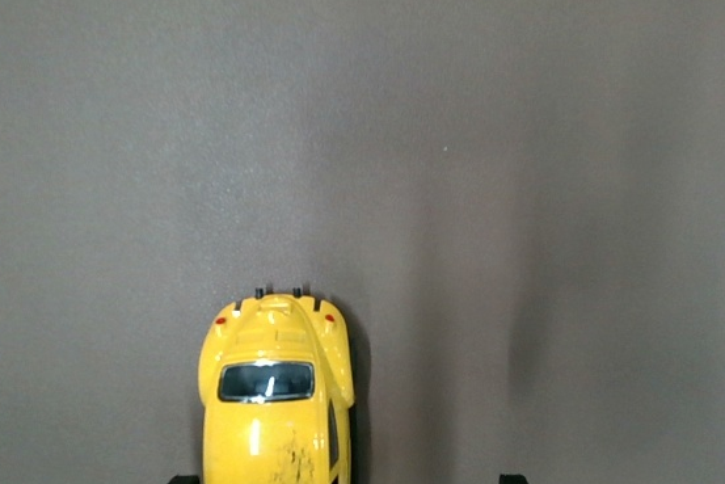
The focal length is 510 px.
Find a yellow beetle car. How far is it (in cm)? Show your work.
Location: (275, 371)
Endpoints: (203, 451), (350, 443)
Apparent span = √((350 - 203)² + (451 - 443)²) = 147 px
True span ≈ 4.0 cm
Depth = focal length · true span / apparent span = 510 · 4.0 / 147 = 13.9 cm
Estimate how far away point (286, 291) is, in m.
0.159
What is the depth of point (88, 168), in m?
0.151
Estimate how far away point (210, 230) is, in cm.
15.5
